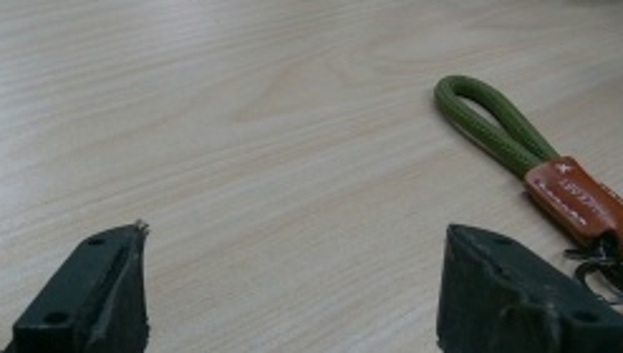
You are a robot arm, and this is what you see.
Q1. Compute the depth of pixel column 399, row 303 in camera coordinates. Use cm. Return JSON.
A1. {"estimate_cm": 15.6}

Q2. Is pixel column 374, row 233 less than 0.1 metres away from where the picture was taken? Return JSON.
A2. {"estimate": false}

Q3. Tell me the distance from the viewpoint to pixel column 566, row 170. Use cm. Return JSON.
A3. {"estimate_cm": 19.8}

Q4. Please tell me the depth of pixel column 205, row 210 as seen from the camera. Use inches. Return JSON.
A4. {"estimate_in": 6.8}

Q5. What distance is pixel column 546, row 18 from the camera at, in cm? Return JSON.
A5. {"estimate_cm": 33.6}

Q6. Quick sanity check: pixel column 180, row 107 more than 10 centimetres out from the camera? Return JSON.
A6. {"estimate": true}

